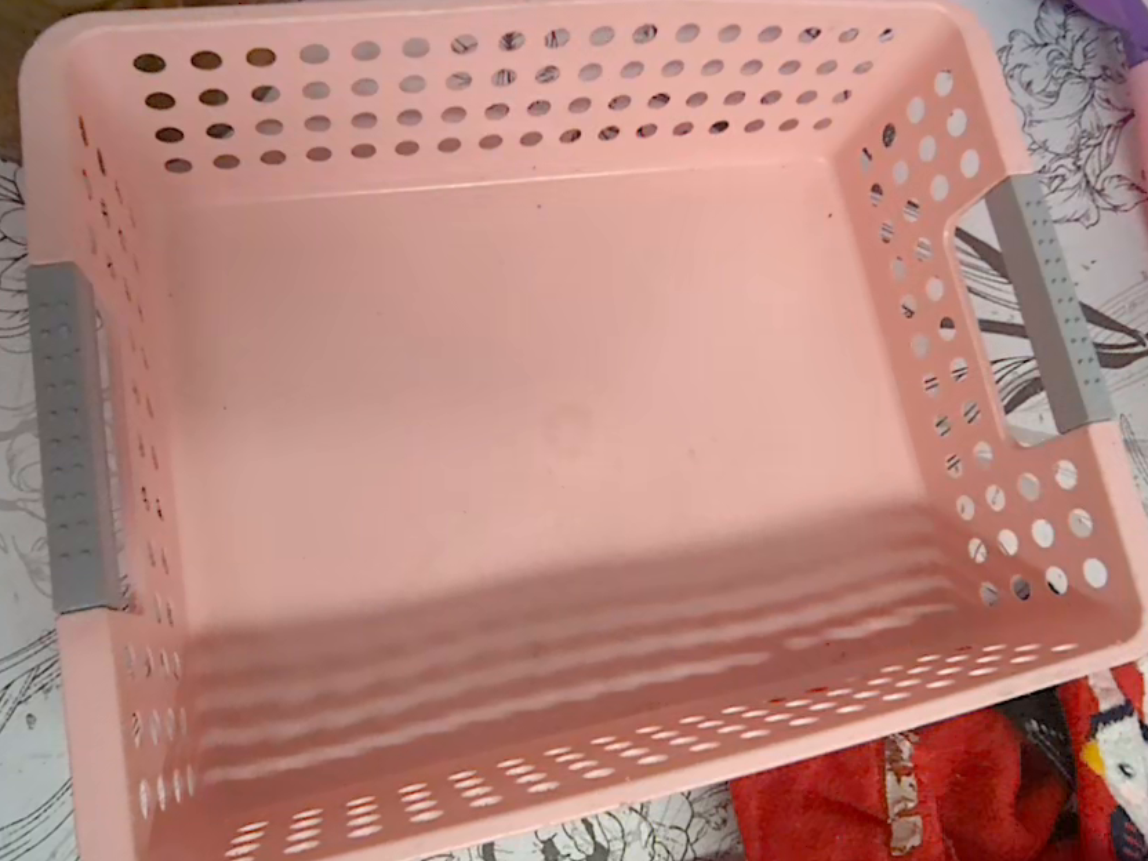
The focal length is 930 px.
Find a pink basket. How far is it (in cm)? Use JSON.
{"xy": [547, 496], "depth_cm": 32.0}
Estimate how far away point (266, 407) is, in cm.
30.6
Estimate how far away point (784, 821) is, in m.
0.279
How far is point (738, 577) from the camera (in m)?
0.327
